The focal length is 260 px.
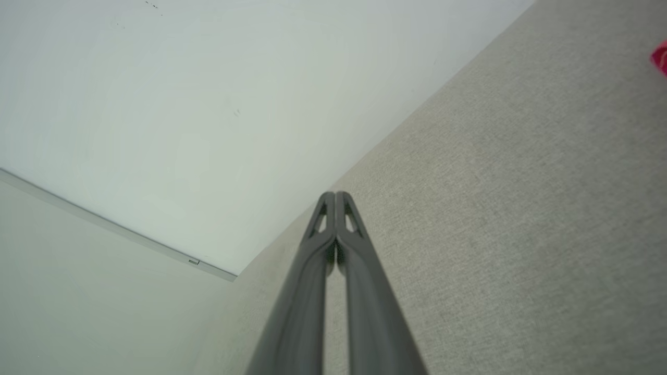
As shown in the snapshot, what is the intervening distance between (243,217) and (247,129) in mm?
324

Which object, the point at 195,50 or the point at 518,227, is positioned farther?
the point at 195,50

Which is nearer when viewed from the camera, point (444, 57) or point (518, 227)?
point (518, 227)

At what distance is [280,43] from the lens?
533 mm

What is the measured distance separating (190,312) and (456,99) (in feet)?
3.366

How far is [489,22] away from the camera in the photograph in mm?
483

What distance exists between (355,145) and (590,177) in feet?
1.693

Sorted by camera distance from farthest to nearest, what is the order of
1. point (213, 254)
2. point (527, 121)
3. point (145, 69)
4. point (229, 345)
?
1. point (213, 254)
2. point (145, 69)
3. point (229, 345)
4. point (527, 121)

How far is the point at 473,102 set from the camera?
1.006 feet

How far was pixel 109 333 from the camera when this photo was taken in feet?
2.353

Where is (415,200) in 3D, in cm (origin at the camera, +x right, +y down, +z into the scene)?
(9.2, 1.8, 28.5)

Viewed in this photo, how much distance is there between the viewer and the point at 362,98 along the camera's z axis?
58.7cm

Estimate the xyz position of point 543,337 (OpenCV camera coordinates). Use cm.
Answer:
(12.4, 9.0, 14.3)

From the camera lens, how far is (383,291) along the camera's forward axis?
2.44 inches

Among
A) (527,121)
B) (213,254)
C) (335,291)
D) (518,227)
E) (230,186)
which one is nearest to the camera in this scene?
(518,227)

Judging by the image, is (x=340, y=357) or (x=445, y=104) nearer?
(x=340, y=357)

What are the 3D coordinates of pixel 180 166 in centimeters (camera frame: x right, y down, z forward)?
(-44.6, -5.3, 74.0)

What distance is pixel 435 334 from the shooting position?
19.1 centimetres

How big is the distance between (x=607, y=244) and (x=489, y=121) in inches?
6.37

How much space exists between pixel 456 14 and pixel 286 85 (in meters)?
0.374

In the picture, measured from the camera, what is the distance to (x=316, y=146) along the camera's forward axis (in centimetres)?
66.7

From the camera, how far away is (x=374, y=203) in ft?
1.138

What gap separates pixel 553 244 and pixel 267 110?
1.945ft
